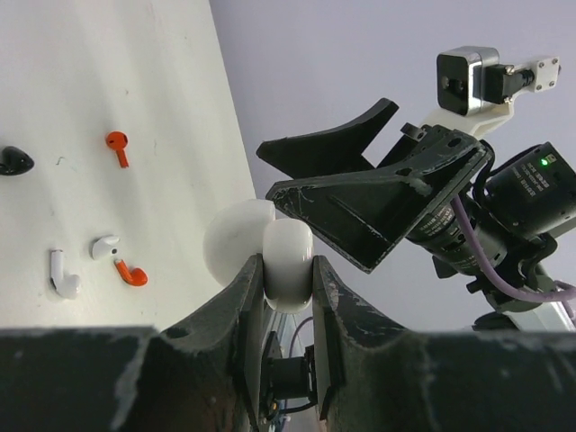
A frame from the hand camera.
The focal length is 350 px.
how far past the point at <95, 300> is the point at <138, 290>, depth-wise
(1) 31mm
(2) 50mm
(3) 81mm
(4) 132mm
(2)
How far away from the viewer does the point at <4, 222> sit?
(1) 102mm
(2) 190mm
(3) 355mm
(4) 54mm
(2)
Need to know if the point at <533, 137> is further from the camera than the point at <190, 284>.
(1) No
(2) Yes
(2)
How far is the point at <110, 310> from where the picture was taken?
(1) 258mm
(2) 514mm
(1)
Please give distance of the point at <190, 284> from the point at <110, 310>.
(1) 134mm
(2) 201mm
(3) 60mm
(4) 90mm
(1)
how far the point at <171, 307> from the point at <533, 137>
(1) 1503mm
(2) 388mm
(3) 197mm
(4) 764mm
(4)
